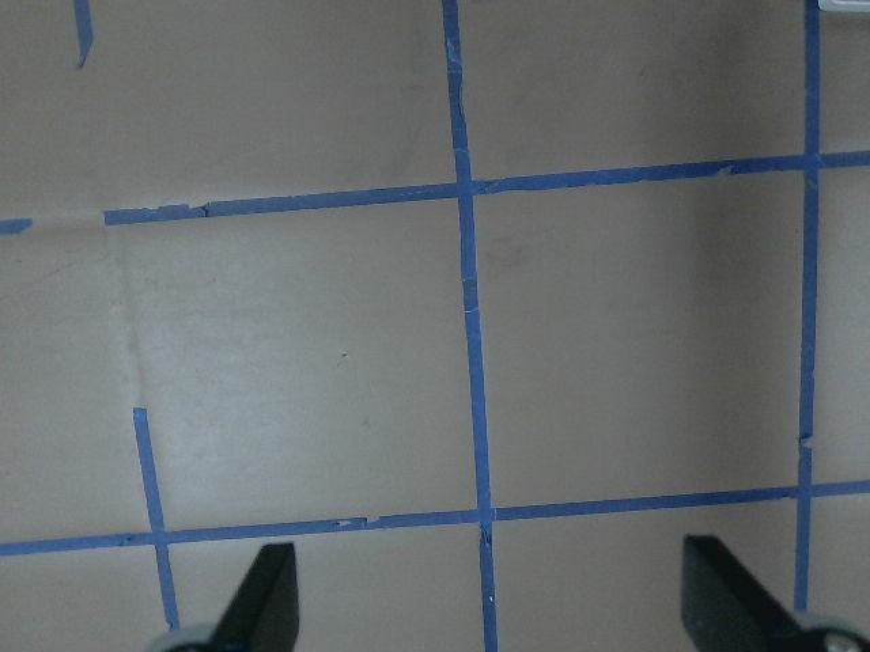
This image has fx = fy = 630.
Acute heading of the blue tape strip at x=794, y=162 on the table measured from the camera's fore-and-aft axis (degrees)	84
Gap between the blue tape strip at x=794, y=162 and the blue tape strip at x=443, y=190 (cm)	1.3
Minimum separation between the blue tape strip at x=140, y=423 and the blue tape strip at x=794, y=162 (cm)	28.8
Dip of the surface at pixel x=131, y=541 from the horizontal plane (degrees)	0
